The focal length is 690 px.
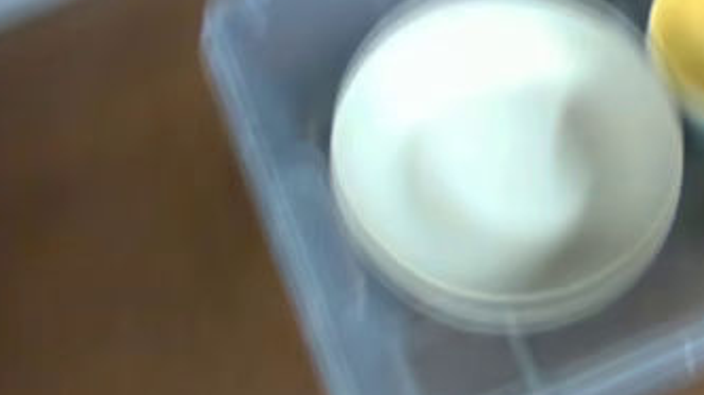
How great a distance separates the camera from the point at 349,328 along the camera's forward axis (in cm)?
34.7

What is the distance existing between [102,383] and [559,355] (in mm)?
305

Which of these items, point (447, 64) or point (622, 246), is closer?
point (622, 246)

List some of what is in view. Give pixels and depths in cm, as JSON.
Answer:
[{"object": "container", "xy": [280, 229], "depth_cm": 34.5}, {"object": "cream bowl", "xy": [508, 144], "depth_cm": 43.8}]

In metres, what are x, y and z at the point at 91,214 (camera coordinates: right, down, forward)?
(-0.183, 0.013, 0.530)

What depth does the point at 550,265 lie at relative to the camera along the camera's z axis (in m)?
0.400

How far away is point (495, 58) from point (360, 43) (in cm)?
8.8

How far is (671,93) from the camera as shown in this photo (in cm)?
38.6

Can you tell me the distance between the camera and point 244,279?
1.594 feet

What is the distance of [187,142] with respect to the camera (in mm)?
529

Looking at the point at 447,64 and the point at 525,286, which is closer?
the point at 525,286

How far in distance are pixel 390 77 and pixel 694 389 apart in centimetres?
27.0

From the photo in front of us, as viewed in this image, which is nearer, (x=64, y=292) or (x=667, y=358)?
(x=667, y=358)

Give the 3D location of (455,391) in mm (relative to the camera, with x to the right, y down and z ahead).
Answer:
(66, 123, 426)

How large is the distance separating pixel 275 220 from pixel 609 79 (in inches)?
8.85

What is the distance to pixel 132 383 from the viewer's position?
1.586 ft

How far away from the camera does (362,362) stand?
361mm

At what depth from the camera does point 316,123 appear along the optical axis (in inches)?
19.62
